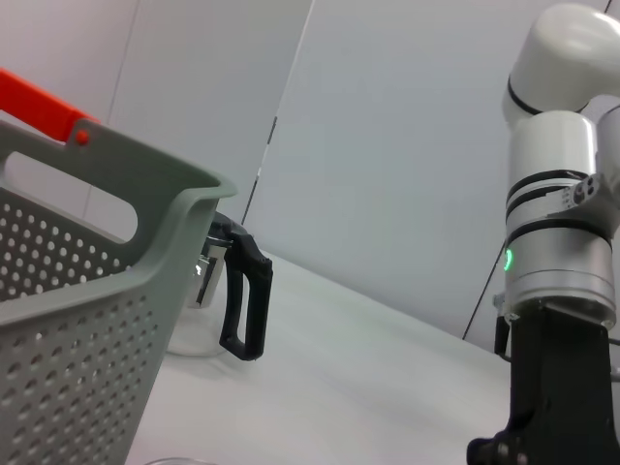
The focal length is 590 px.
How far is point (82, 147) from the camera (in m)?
0.352
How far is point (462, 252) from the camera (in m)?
0.867
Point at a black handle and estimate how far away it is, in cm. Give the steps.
Pixel: (244, 259)
Endpoints: (243, 359), (250, 236)
Size in pixels = √((250 − 243)² + (359 − 236)²) = 123 px
True size ≈ 10.8 cm
Depth = focal length × true size / size in pixels = 590 × 10.8 / 123 = 51.8 cm
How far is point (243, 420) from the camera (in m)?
0.459
